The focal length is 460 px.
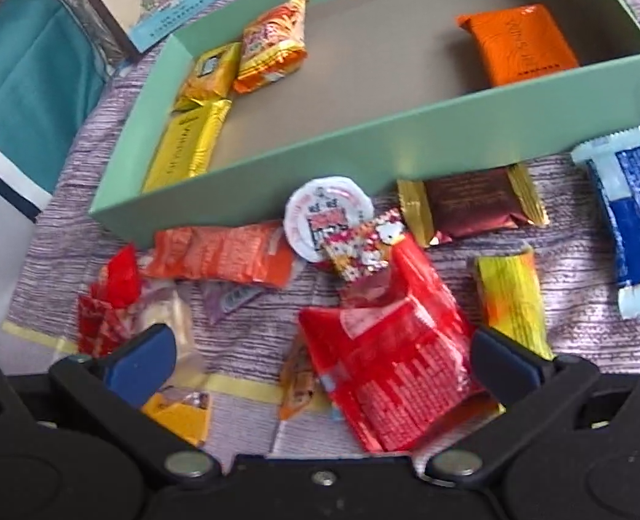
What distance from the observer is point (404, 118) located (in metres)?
0.214

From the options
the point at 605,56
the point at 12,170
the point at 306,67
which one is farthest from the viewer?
the point at 12,170

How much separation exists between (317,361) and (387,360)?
3.8 cm

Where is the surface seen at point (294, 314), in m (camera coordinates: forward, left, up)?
(0.257, 0.014, -0.031)

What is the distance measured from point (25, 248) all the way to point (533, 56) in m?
0.567

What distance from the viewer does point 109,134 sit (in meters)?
0.458

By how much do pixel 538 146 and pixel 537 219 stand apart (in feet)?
0.143

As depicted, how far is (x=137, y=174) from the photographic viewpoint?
1.193ft

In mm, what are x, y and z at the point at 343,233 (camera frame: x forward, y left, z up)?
(249, -13, 14)

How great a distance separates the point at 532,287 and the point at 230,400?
6.69 inches

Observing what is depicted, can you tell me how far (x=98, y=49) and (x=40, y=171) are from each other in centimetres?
23.4

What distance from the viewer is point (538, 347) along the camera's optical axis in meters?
0.167

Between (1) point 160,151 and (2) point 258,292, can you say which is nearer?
(2) point 258,292

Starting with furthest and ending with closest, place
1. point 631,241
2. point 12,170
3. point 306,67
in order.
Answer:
point 12,170 → point 306,67 → point 631,241

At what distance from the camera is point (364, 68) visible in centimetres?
32.9

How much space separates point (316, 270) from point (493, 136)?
0.125 m

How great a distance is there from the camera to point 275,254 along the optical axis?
0.267 m

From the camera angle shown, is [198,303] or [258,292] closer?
[258,292]

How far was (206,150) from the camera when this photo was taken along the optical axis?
347 mm

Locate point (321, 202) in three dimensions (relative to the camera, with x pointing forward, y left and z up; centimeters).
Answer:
(24.6, -0.1, 3.1)

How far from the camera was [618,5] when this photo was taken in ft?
0.602

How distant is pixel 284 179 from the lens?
0.263 meters

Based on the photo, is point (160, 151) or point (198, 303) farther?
point (160, 151)
